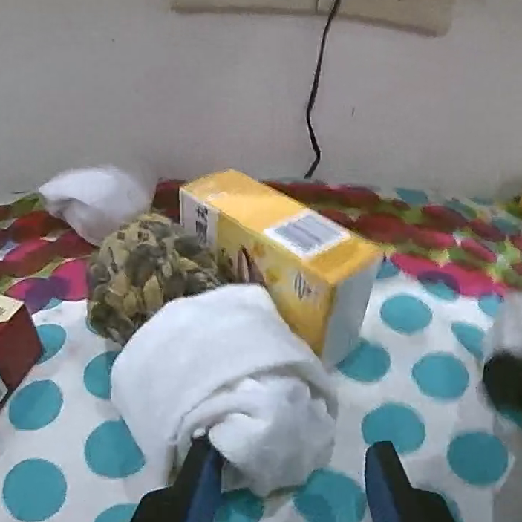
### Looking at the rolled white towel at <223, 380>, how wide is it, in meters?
Approximately 0.061 m

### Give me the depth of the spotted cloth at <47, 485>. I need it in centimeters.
Approximately 13.5 cm

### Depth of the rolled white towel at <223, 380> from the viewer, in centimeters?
Approximately 12.1 cm

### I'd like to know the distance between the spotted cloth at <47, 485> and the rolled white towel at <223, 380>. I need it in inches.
Approximately 3.1 in

